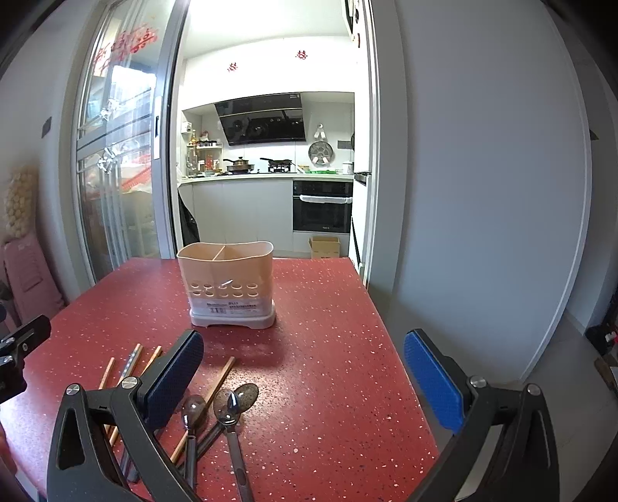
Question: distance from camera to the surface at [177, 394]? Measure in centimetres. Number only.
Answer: 7.5

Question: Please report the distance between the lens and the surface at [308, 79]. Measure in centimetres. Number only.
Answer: 168.2

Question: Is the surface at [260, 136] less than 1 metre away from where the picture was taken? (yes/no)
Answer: no

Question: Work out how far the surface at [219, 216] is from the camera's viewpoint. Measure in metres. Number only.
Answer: 2.202

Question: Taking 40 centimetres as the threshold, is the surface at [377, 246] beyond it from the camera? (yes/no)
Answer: yes

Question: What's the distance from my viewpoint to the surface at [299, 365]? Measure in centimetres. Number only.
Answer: 31.5

